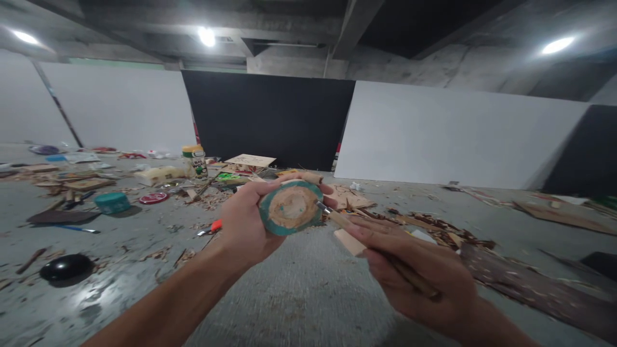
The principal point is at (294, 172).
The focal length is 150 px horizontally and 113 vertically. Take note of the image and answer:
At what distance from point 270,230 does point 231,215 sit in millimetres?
45

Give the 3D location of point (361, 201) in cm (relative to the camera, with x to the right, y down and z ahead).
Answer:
(25.0, 14.5, 56.6)

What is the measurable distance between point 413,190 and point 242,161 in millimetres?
876

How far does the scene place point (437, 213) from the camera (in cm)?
55.2

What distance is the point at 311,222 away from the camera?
0.534ft

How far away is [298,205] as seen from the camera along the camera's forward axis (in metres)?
0.156

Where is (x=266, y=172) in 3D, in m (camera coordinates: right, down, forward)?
(-0.153, 0.003, 0.847)

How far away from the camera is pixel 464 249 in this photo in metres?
0.380

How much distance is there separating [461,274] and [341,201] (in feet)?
1.510

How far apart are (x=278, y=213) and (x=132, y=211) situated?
1.825 ft

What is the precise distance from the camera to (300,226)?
0.157 m

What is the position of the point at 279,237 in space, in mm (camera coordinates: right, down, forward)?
(-15, 93, 163)

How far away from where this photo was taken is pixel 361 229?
0.132 m

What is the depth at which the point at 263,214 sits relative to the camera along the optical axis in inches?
5.55

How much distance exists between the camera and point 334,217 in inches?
5.98

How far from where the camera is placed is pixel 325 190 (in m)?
0.168
